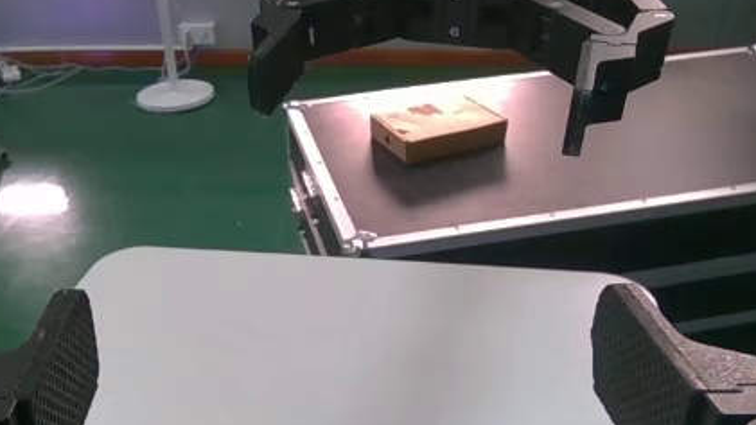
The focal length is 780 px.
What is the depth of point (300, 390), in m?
0.665
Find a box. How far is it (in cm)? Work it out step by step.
Position in the image: (426, 131)
Edge pixels: (374, 138), (506, 119)
Span in pixels = √((506 - 374)² + (138 - 119)²) = 133 px
Actual span ≈ 26.3 cm
Depth = focal length × actual span / span in pixels = 780 × 26.3 / 133 = 154.2 cm
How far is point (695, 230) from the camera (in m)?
1.410
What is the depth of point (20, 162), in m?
2.810
